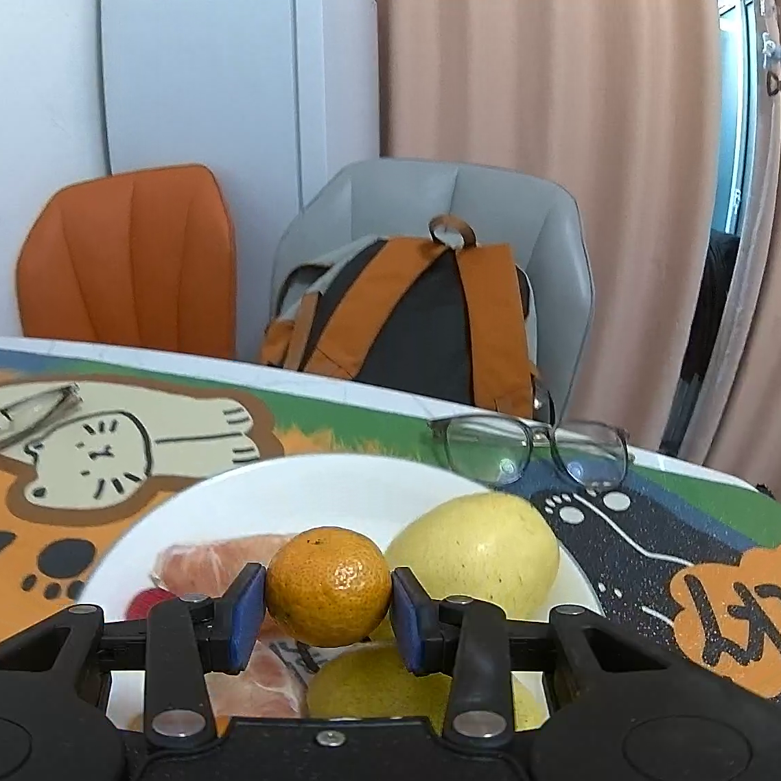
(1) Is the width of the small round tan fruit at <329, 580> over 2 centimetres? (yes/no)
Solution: yes
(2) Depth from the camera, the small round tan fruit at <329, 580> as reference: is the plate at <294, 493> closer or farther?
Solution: farther
